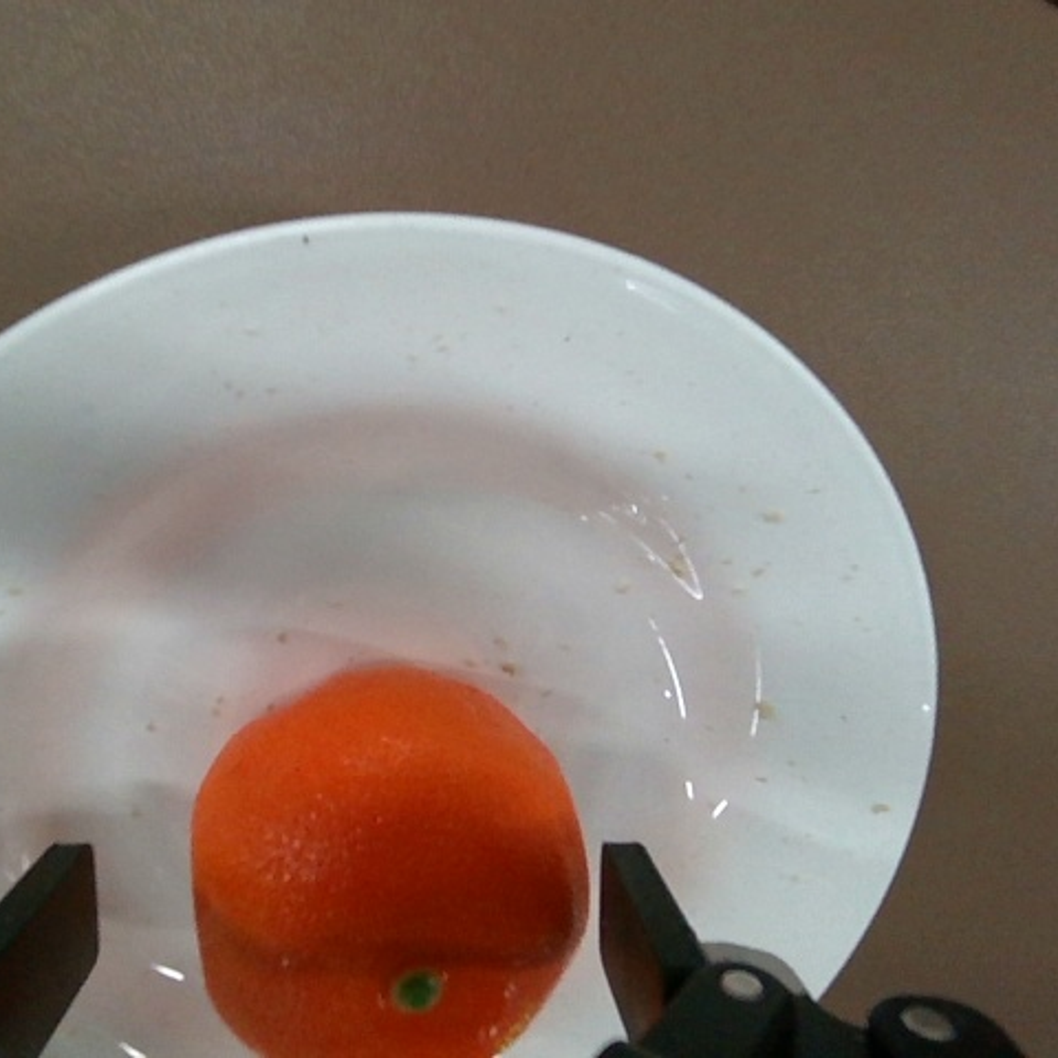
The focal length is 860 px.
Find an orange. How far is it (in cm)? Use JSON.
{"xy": [391, 849], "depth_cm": 13.4}
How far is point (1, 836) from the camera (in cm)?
16.9
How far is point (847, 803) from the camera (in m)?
0.178
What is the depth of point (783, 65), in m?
0.158
